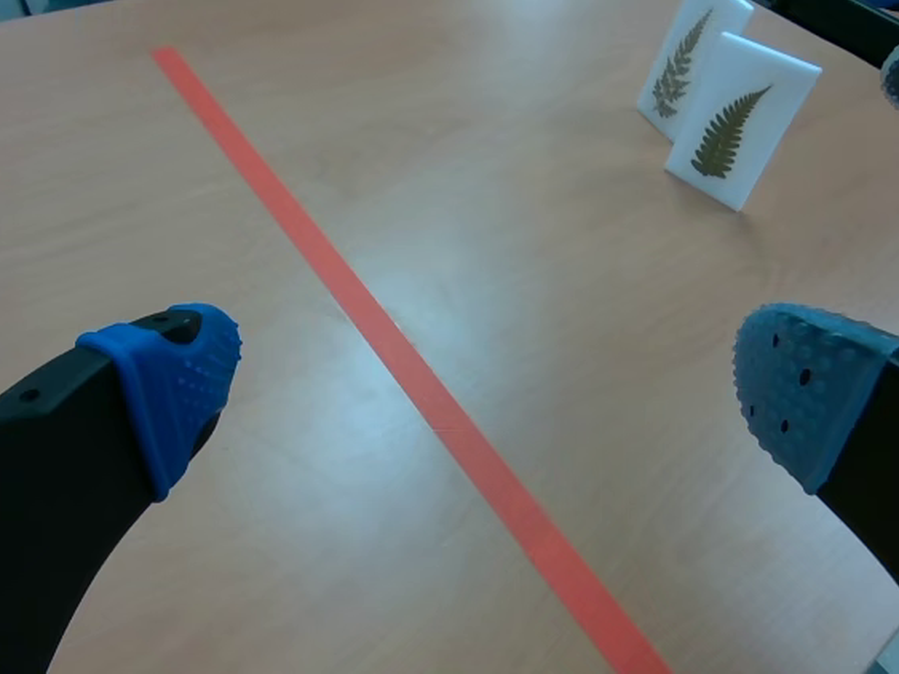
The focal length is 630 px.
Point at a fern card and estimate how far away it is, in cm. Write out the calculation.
Position in the image: (754, 87)
Edges: (698, 186), (772, 50)
Apparent size = sqrt((772 - 698)**2 + (186 - 50)**2) = 155 px
Actual size ~ 9.8 cm
Depth = focal length * actual size / apparent size = 630 * 9.8 / 155 = 39.8 cm
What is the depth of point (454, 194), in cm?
41.5
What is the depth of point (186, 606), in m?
0.257
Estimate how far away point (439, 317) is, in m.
0.355
